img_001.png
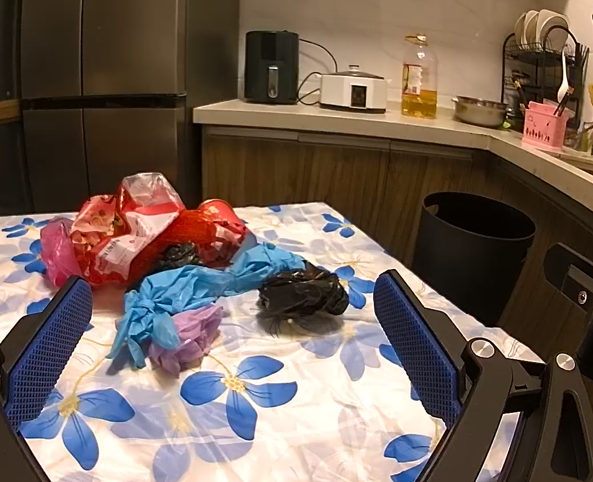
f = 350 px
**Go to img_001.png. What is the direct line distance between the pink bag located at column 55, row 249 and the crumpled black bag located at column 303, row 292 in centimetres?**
That's roughly 26.4 centimetres.

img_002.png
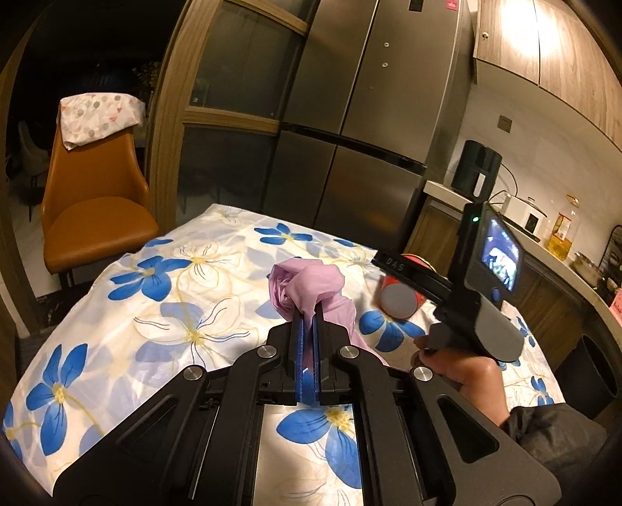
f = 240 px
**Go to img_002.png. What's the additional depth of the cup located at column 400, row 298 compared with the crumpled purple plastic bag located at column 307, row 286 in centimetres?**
The cup located at column 400, row 298 is 15.0 centimetres farther back.

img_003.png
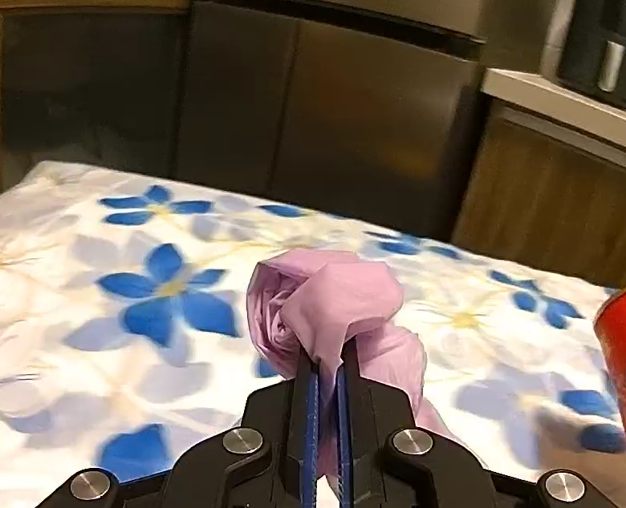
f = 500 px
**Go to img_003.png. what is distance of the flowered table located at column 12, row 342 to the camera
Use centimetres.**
The depth is 23.7 centimetres.

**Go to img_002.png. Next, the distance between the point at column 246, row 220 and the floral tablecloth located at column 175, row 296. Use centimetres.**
The distance is about 24.1 centimetres.

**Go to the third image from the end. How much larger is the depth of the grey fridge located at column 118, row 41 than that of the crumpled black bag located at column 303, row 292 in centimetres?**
Looks like 47.4 centimetres.

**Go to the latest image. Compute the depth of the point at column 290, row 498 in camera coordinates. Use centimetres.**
About 7.3 centimetres.

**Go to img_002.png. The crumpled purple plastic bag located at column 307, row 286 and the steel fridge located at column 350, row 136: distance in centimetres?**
Around 87.8 centimetres.

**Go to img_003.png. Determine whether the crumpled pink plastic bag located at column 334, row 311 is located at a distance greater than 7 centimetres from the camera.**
yes

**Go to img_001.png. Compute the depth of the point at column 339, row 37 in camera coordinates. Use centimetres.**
About 136.8 centimetres from the camera.

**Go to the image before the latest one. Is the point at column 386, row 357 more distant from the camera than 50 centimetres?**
no

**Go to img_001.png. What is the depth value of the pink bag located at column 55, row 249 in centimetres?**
The depth is 30.5 centimetres.

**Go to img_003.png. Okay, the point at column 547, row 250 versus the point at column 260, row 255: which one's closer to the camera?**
That would be the point at column 260, row 255.

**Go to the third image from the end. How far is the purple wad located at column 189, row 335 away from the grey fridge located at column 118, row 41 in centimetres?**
That's roughly 96.7 centimetres.

